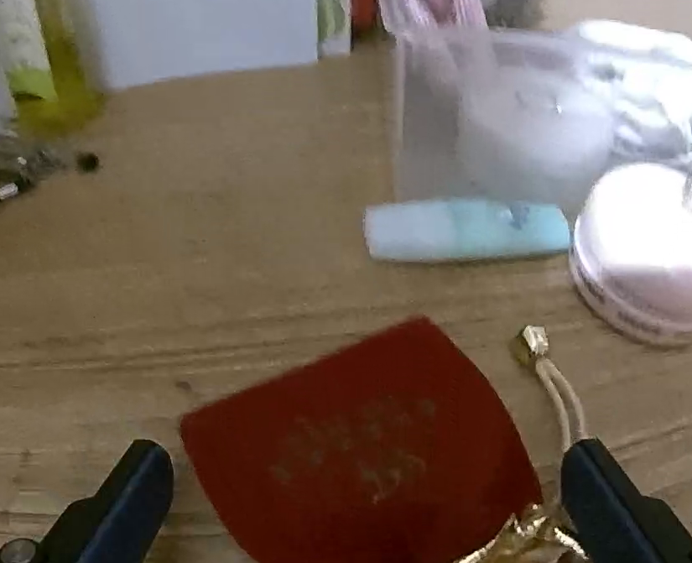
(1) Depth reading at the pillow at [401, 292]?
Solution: No pillow in view, so I can't say.
(2) Guess how far the wooden worktop at [201, 264] is from the lens.
Solution: 17.0 centimetres
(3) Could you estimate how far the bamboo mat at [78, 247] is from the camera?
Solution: I can't spot any bamboo mat.
